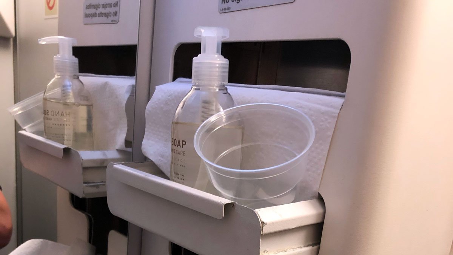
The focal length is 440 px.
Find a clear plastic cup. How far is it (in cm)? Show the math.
Position in the image: (255, 152)
Edges: (198, 154), (308, 148)
Size in the image = sqrt((308 - 198)**2 + (154 - 148)**2) = 110 px
True size ~ 9.9 cm
Depth = focal length * true size / size in the image = 440 * 9.9 / 110 = 39.6 cm
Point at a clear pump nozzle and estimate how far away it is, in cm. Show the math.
Position in the image: (210, 56)
Edges: (209, 83), (212, 27)
Size in the image = sqrt((212 - 209)**2 + (83 - 27)**2) = 56 px
True size ~ 5.2 cm
Depth = focal length * true size / size in the image = 440 * 5.2 / 56 = 40.9 cm
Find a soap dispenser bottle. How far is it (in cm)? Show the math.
Position in the image: (200, 108)
Edges: (184, 183), (216, 28)
Size in the image = sqrt((216 - 184)**2 + (183 - 28)**2) = 158 px
True size ~ 14.6 cm
Depth = focal length * true size / size in the image = 440 * 14.6 / 158 = 40.7 cm
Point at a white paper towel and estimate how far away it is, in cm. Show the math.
Position in the image: (245, 96)
Edges: (145, 116), (333, 126)
Size in the image = sqrt((333 - 145)**2 + (126 - 116)**2) = 188 px
True size ~ 17.8 cm
Depth = focal length * true size / size in the image = 440 * 17.8 / 188 = 41.7 cm
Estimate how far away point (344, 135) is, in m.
0.354
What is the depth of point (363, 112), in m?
0.342
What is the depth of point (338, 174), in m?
0.356
